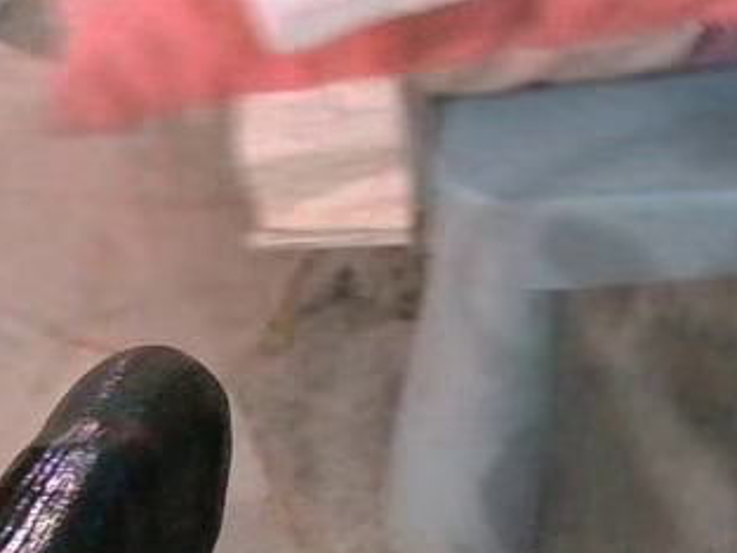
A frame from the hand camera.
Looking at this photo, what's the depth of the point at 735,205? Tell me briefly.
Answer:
Its depth is about 10.8 inches.
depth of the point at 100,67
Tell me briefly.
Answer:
10.2 inches from the camera.
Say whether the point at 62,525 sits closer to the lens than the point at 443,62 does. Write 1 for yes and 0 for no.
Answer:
1
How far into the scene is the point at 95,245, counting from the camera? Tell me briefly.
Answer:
Approximately 26.2 inches.
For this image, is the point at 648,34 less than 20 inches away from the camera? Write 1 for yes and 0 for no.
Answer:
1
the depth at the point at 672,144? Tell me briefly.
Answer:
10.8 inches.
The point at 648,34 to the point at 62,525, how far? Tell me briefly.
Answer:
My estimate is 8.6 inches.
